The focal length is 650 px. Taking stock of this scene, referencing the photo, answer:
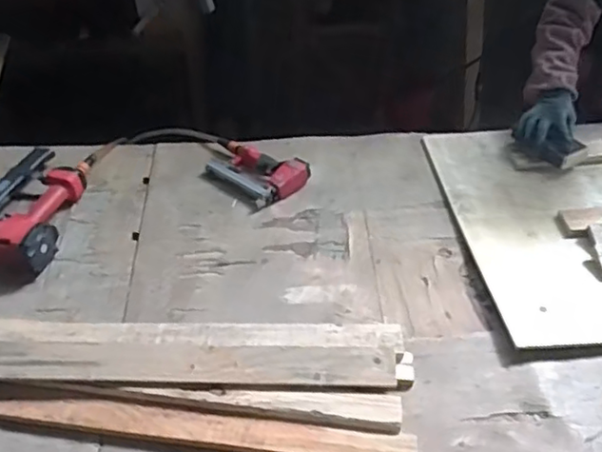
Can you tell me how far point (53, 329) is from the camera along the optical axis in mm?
1012

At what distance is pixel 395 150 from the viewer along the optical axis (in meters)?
1.445

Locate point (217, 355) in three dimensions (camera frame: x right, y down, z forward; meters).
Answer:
(-0.126, 0.194, 0.974)

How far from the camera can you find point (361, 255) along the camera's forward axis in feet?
3.967

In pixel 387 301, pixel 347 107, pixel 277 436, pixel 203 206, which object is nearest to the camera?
pixel 277 436

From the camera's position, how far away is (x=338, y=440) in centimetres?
91.0

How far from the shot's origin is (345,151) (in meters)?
1.446

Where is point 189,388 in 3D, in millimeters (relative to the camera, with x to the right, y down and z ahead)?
(-165, 240, 959)

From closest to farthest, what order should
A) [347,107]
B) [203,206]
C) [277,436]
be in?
[277,436]
[203,206]
[347,107]

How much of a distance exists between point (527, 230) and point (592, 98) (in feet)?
1.892

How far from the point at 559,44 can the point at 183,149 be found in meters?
0.868

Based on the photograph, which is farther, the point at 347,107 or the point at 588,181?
the point at 347,107

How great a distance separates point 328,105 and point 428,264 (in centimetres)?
112.2

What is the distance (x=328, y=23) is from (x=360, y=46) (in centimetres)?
13.0

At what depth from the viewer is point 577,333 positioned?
3.442 ft

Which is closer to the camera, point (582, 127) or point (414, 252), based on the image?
point (414, 252)

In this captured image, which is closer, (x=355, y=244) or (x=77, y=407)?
(x=77, y=407)

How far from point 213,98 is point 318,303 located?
1347 mm

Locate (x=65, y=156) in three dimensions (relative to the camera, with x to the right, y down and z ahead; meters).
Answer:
(-0.511, -0.150, 1.402)

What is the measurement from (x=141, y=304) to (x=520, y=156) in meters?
0.840

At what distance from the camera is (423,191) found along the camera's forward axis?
4.371 feet

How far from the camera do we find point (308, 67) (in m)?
2.158

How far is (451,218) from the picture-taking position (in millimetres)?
1264
